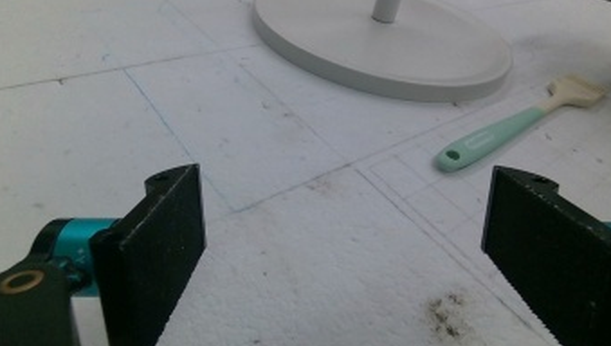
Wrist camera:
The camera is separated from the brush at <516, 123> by 239 millimeters.
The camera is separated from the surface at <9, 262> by 129 millimeters.
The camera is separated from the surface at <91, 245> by 66 millimeters.
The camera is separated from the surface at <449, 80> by 255 millimeters.
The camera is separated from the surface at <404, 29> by 311 millimeters.
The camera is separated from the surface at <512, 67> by 317 millimeters.
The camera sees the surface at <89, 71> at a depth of 220 millimeters.
